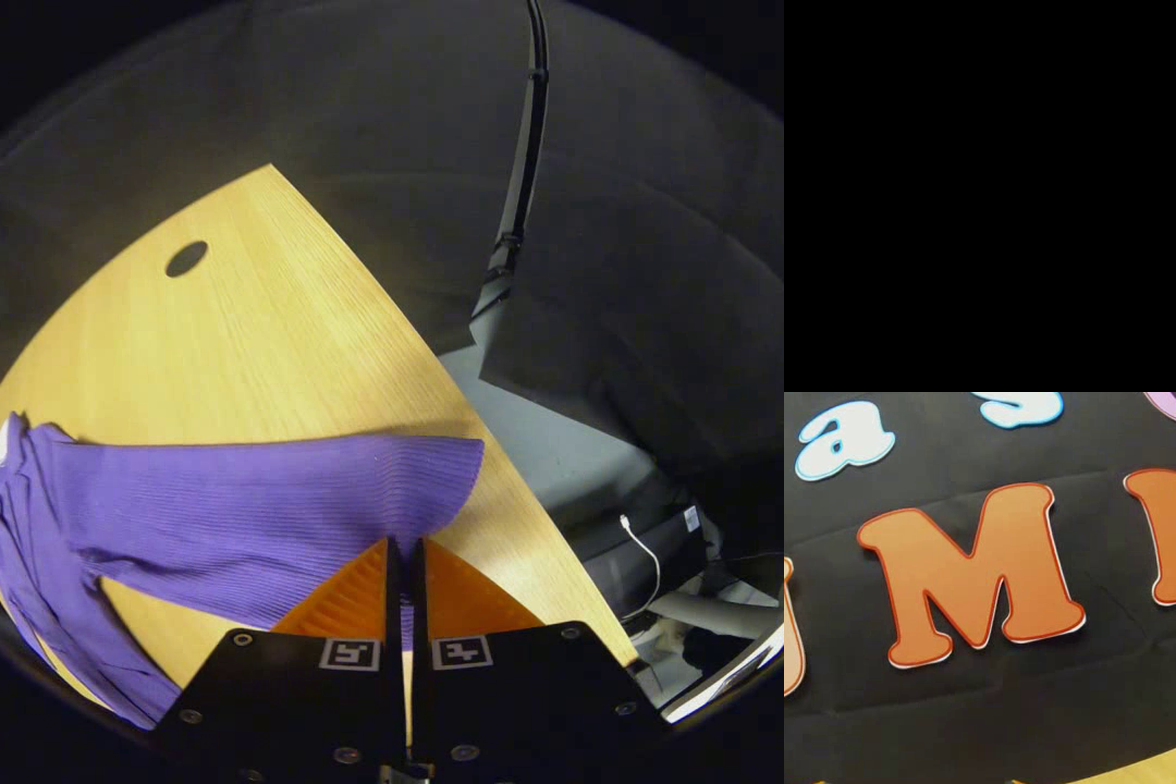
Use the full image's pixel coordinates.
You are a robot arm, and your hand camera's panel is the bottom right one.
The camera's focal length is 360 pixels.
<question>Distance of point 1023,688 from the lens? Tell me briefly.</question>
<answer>The distance from the camera to point 1023,688 is 0.661 meters.</answer>
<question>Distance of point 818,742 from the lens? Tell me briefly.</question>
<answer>The distance from the camera to point 818,742 is 0.657 meters.</answer>
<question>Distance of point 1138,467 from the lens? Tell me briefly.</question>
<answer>The distance from the camera to point 1138,467 is 0.659 meters.</answer>
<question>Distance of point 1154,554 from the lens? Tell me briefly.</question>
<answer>The distance from the camera to point 1154,554 is 0.647 meters.</answer>
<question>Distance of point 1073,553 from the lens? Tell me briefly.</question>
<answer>The distance from the camera to point 1073,553 is 0.649 meters.</answer>
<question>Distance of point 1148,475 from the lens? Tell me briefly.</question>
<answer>The distance from the camera to point 1148,475 is 0.650 meters.</answer>
